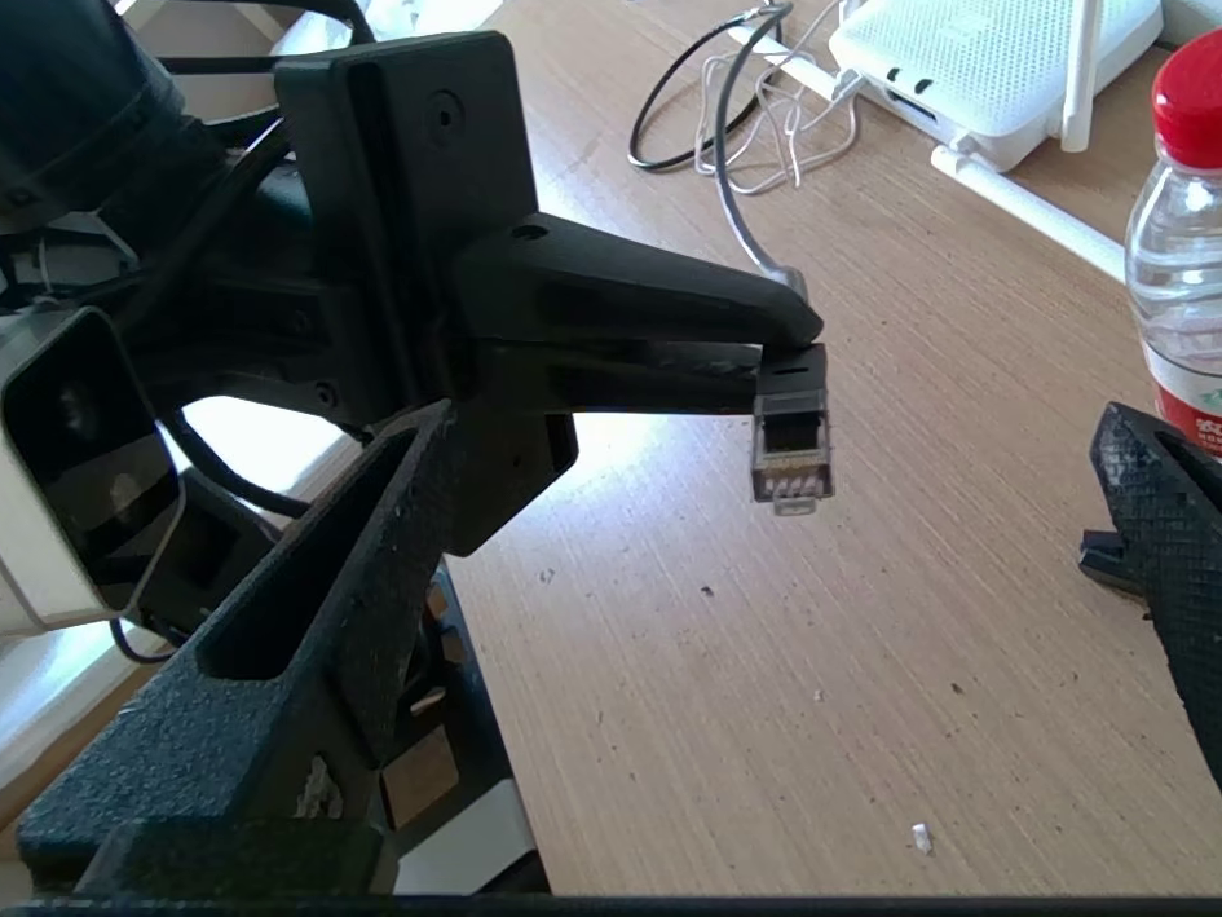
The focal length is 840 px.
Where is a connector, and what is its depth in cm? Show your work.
Location: (781, 388)
Endpoints: (753, 432), (828, 428)
Size in pixels = √((828 - 753)² + (432 - 428)²) = 75 px
True size ≈ 1.3 cm
Depth = focal length × true size / size in pixels = 840 × 1.3 / 75 = 14.6 cm
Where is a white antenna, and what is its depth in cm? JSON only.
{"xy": [1080, 67], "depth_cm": 41.7}
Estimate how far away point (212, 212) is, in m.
0.180
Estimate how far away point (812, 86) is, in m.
0.606
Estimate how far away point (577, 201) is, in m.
0.718
